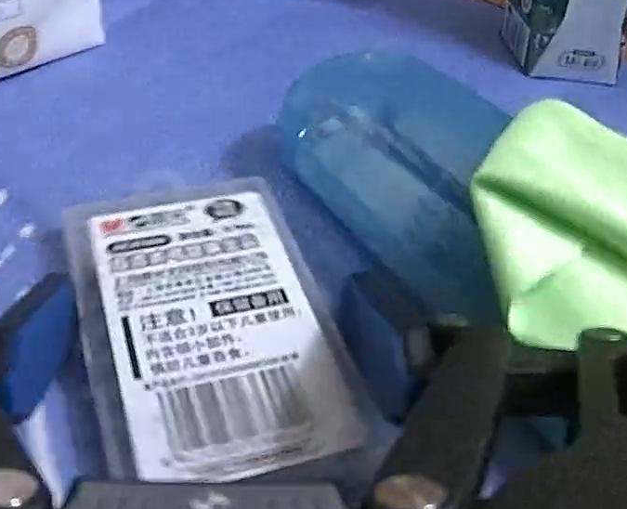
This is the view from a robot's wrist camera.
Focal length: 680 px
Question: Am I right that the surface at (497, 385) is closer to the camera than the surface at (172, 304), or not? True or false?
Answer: true

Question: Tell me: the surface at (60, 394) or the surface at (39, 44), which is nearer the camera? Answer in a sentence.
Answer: For the surface at (60, 394) versus the surface at (39, 44), closer to the camera is the surface at (60, 394).

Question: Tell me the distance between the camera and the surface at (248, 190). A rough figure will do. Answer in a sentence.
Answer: From the lens, the surface at (248, 190) is about 180 mm away.

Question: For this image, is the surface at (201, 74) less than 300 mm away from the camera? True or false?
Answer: true

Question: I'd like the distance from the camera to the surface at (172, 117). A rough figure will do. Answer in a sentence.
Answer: The scene depth at the surface at (172, 117) is 216 mm.

